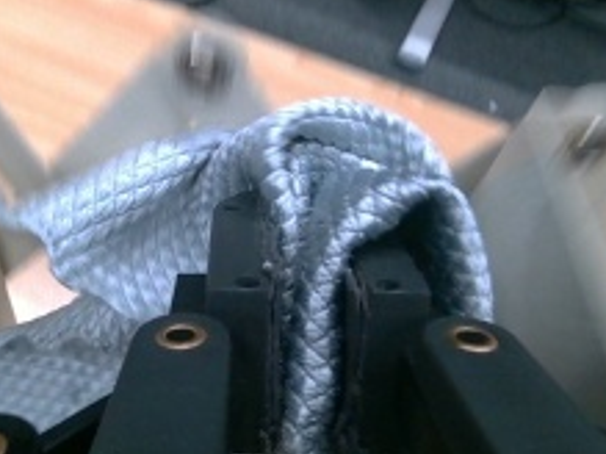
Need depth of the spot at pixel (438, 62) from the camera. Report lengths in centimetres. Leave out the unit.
146.2
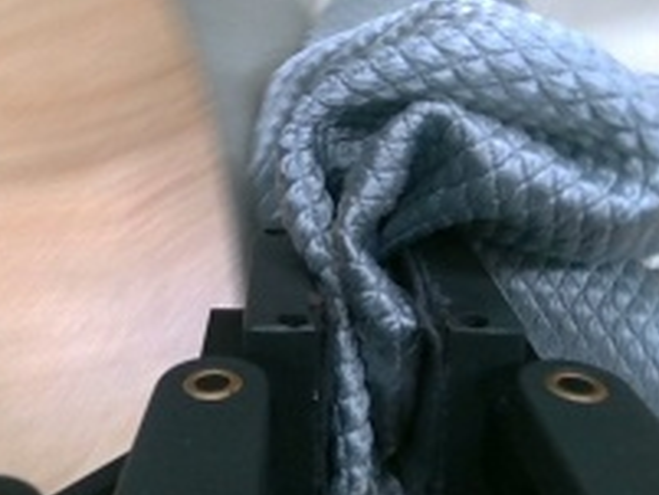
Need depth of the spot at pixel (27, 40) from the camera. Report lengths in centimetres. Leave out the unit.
17.1
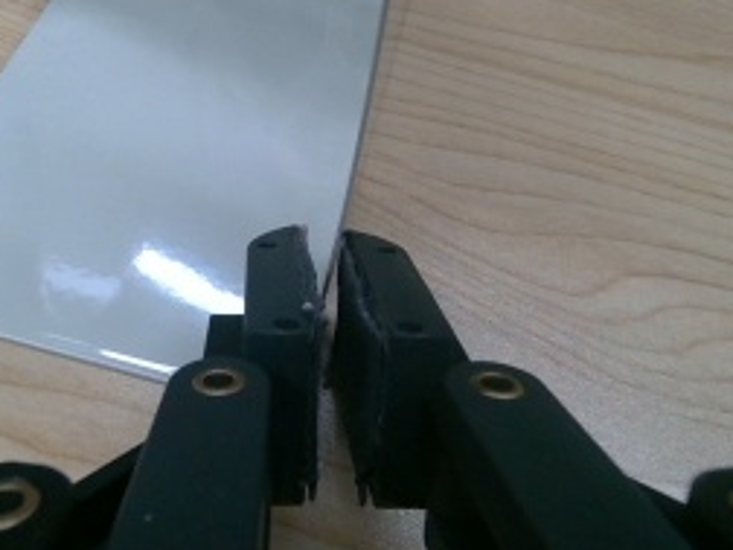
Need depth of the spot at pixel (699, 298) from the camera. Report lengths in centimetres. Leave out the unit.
12.8
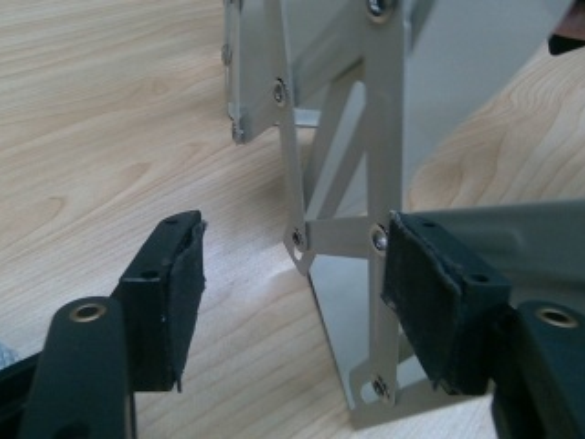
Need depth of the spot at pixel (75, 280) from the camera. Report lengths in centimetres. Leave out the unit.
18.4
